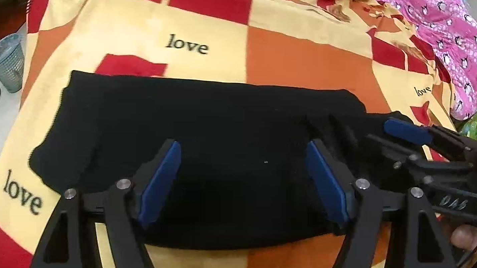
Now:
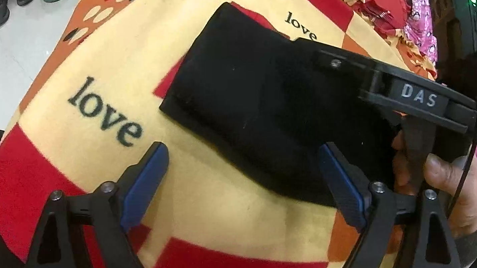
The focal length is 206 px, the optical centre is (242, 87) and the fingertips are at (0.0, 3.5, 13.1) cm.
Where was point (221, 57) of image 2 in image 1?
[62, 133]
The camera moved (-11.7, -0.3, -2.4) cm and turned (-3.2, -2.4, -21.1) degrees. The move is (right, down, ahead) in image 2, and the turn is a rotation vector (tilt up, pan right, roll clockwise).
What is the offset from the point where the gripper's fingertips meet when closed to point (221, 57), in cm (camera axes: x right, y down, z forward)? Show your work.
Match in image 1: (62, 133)
Lens distortion: too large to triangulate
Depth by eye ≈ 13.6 cm
Right of the camera = (x - centre x) · depth / focal length = (221 - 242) · 13.6 / 206 = -1.4 cm
Down from the camera = (y - centre y) · depth / focal length = (57 - 87) · 13.6 / 206 = -2.0 cm
From the fingertips = (right, down, depth) - fingertips = (-1.4, -2.0, 13.6) - (0.0, 3.5, 13.1) = (-1.4, -5.5, 0.5) cm
Between the fingers? no
